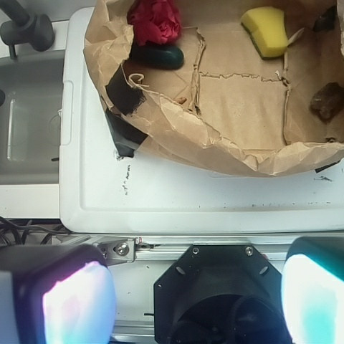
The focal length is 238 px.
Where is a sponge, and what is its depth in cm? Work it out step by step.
Pixel: (265, 30)
Opposite edges: (250, 35), (284, 29)
Span in pixels = √((284 − 250)² + (35 − 29)²) = 35 px
Real span ≈ 4.0 cm
Depth = focal length × real span / span in pixels = 238 × 4.0 / 35 = 27.2 cm
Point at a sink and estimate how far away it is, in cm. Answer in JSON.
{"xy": [15, 122], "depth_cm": 38.2}
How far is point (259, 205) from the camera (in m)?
0.27
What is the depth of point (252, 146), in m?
0.28
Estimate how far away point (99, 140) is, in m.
0.28
